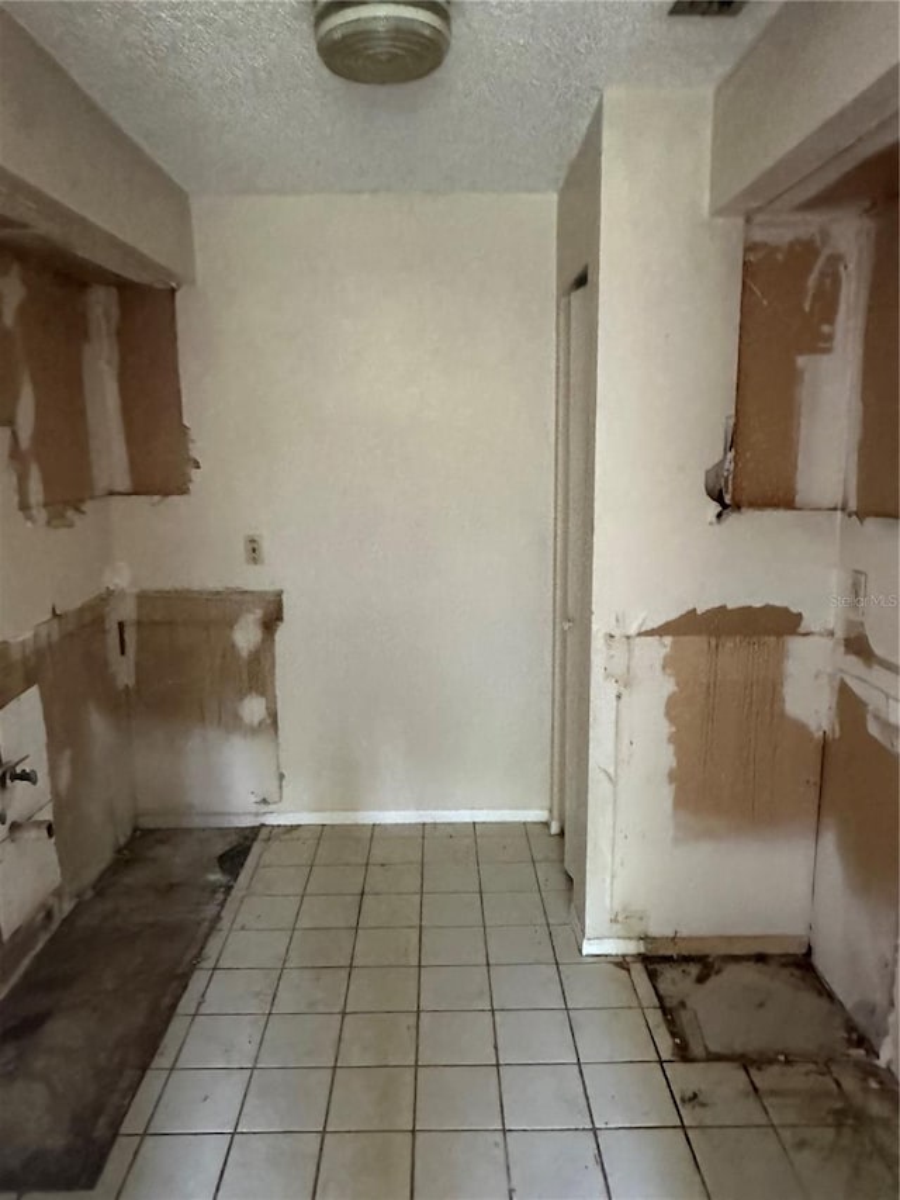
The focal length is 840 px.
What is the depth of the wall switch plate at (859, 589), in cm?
224.0
